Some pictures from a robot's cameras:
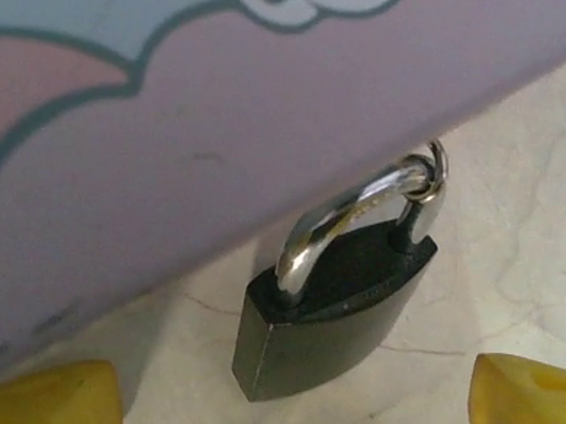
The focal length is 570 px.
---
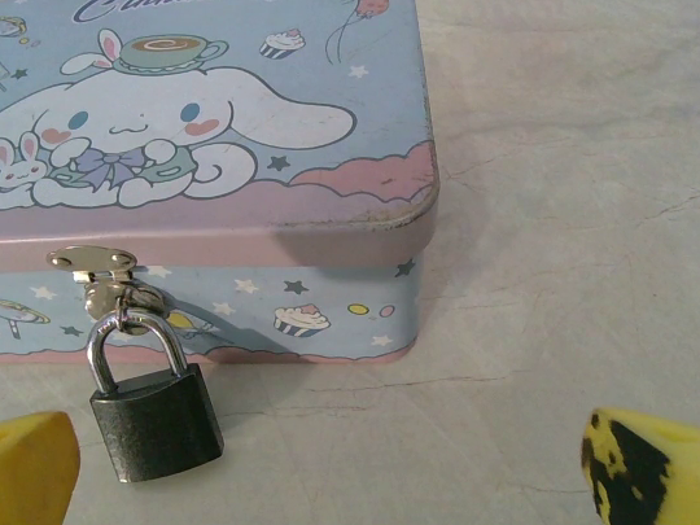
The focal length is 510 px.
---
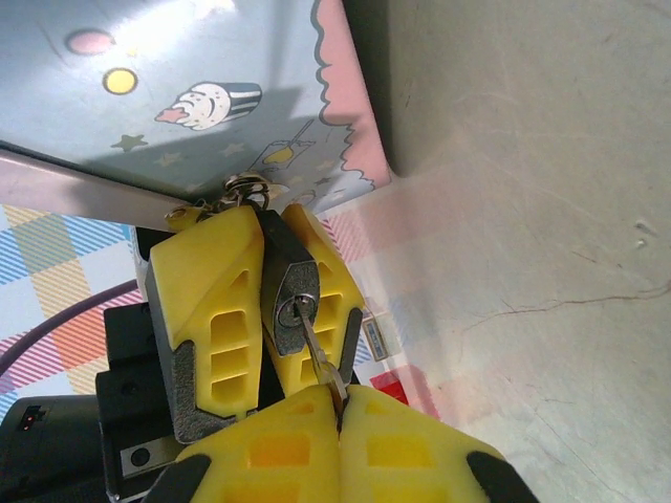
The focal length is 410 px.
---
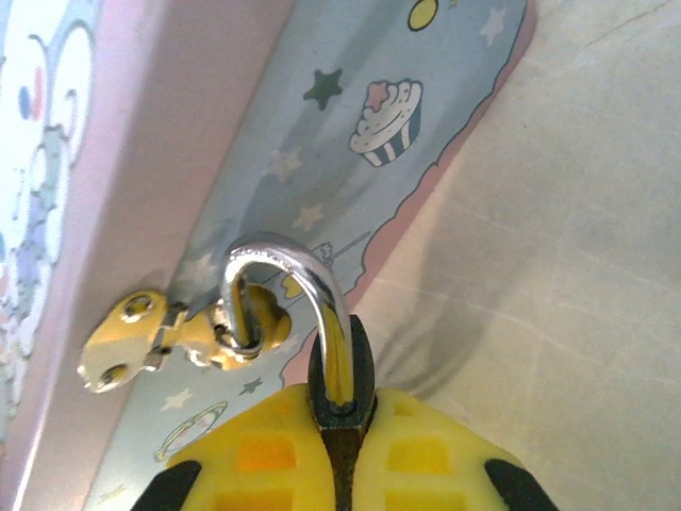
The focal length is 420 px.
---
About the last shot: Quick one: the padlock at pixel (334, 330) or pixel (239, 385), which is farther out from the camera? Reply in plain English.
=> The more distant is pixel (239, 385).
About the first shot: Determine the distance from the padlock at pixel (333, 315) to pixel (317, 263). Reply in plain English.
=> It's about 0.008 meters.
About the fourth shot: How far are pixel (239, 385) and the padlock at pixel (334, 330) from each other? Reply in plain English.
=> They're about 0.043 meters apart.
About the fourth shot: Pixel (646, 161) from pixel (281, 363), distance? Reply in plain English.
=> Approximately 0.092 meters.
